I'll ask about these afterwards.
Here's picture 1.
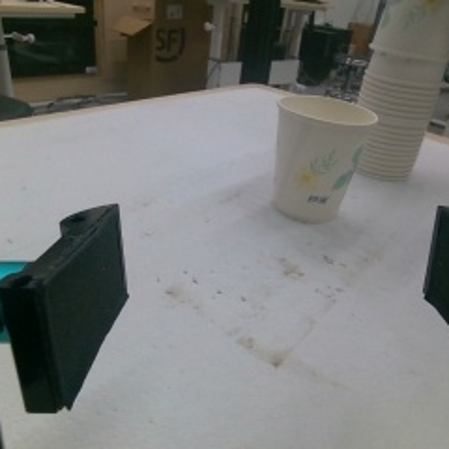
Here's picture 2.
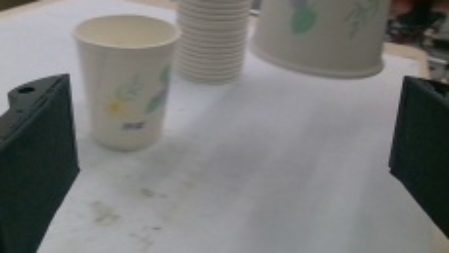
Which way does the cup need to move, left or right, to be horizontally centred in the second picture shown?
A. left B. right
B
